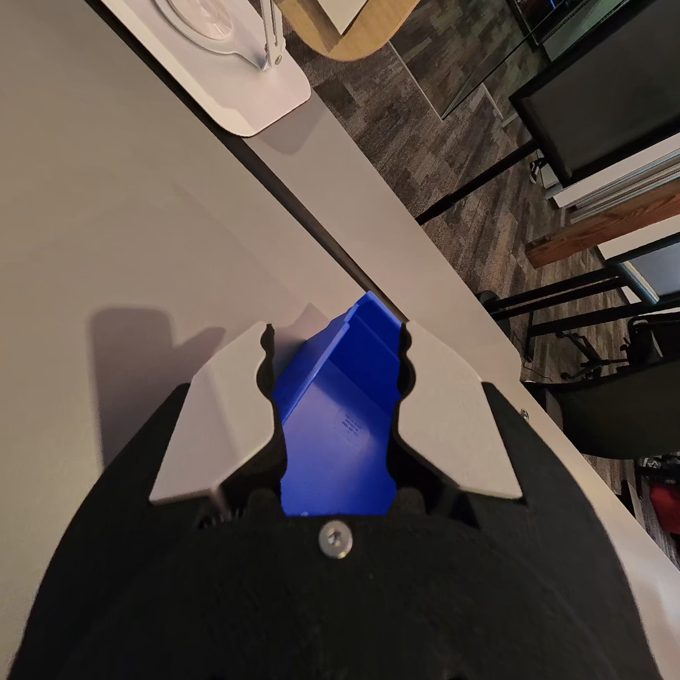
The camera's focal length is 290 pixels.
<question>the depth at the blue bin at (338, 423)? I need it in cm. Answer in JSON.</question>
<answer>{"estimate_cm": 28.8}</answer>
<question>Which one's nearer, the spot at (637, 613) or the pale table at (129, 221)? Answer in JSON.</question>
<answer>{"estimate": "spot at (637, 613)"}</answer>
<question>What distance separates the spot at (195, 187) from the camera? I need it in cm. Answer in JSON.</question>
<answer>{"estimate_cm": 25.7}</answer>
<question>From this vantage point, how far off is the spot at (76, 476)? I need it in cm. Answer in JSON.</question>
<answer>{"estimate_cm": 17.8}</answer>
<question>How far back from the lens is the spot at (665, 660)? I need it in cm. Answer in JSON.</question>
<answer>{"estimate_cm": 71.1}</answer>
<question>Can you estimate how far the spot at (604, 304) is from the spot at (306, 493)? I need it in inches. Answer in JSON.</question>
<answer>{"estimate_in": 194.8}</answer>
